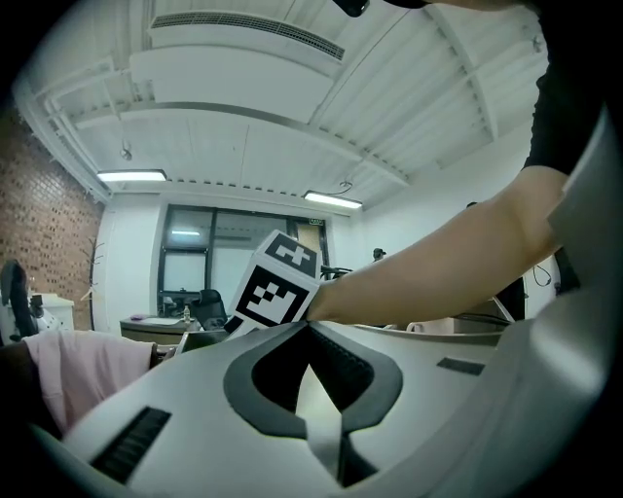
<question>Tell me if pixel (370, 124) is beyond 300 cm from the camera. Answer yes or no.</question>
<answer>No.</answer>
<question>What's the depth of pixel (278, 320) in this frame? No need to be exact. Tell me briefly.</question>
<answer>I'd say 12 cm.</answer>
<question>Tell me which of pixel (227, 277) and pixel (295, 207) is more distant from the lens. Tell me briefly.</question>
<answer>I think pixel (295, 207).</answer>
